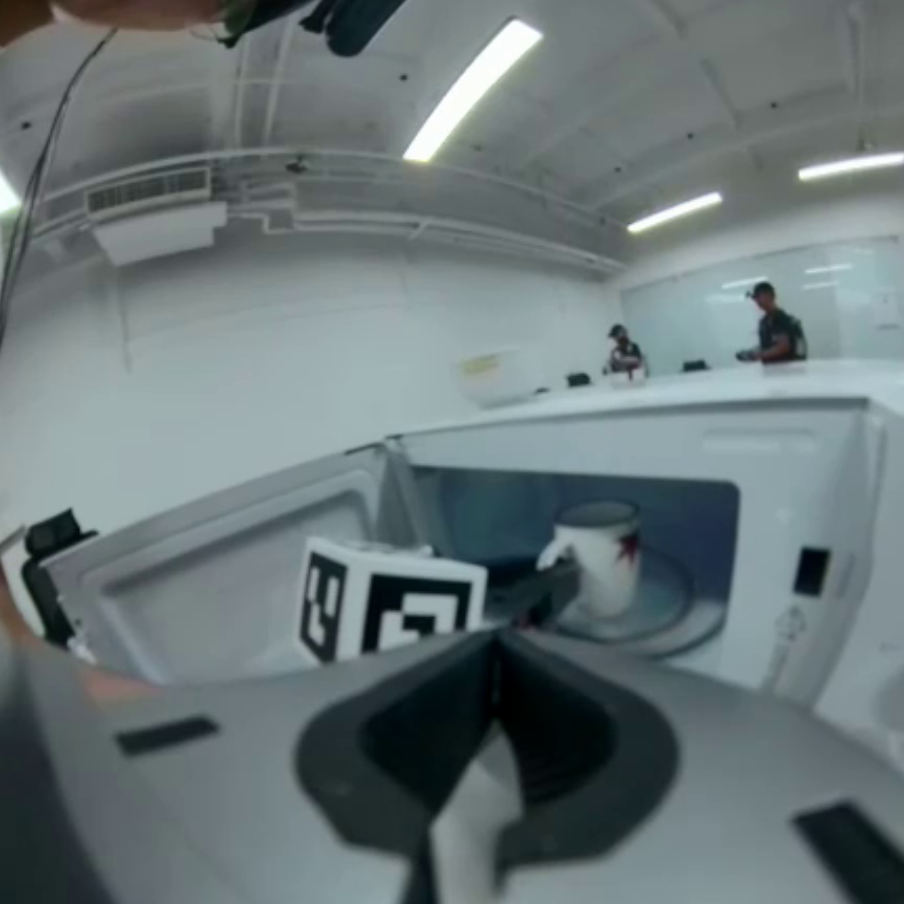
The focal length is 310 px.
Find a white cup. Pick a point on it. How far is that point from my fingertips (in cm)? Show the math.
Where the fingertips would meet: pixel (475, 625), depth ≈ 10.7 cm
White cup: pixel (596, 533), depth ≈ 24.4 cm
Forward = object depth - fingertip depth = 24.4 - 10.7 = 13.7 cm
Right of the fingertips ≈ 8.8 cm
Down from the fingertips ≈ -0.8 cm
Distance = √(forward² + right² + down²) = √(13.7² + 8.8² + (-0.8)²) = 16.3 cm
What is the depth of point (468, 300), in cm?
337.8
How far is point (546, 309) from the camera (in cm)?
404.9
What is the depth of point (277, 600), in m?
0.25
